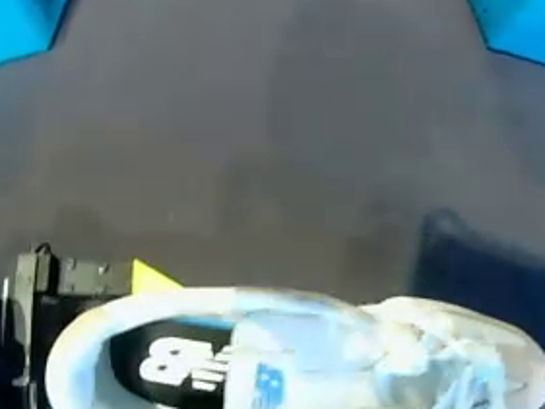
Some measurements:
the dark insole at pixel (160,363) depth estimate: 209mm
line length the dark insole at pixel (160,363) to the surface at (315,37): 280mm
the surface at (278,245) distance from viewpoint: 273mm
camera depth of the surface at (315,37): 332mm
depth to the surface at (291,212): 281mm
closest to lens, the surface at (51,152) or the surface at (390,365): the surface at (390,365)
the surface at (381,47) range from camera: 333mm
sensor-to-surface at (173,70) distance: 316mm
